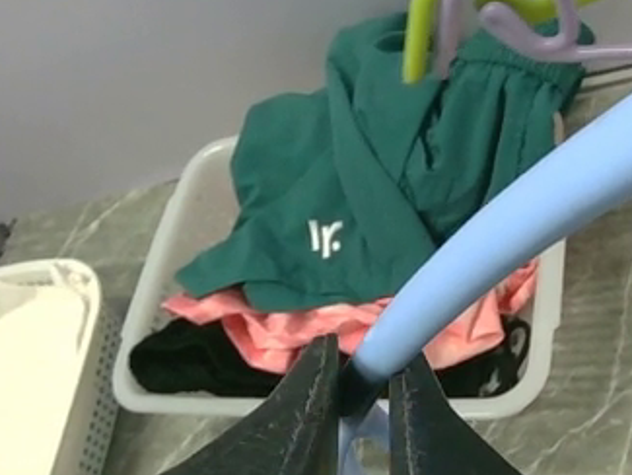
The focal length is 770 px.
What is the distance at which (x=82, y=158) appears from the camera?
2.899 ft

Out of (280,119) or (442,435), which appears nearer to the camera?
(442,435)

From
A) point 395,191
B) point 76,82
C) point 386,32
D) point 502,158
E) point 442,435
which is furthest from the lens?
point 76,82

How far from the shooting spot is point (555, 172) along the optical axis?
0.085 m

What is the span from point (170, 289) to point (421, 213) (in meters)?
0.232

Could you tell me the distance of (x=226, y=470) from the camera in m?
0.083

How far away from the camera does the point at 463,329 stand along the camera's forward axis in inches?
22.33

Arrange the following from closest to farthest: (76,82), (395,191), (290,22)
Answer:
1. (395,191)
2. (290,22)
3. (76,82)

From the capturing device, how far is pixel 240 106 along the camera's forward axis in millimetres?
784

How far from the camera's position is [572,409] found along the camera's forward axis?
542mm

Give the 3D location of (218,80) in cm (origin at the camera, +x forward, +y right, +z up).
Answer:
(75.4, -9.2, 15.0)

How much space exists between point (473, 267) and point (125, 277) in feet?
2.543

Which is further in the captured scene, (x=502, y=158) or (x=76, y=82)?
(x=76, y=82)

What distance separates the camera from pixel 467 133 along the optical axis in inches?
20.44

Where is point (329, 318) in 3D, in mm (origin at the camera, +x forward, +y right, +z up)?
(573, 11, -60)

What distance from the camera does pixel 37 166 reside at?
2.978 feet

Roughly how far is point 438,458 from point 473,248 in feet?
0.091

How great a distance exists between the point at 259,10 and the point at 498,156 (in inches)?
10.99

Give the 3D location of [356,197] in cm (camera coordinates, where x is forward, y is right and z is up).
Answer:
(57.6, 3.1, 3.0)

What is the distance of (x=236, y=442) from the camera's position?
93mm

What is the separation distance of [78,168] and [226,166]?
0.264m

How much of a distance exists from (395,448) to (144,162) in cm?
82.0

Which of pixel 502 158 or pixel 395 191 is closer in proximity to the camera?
pixel 502 158
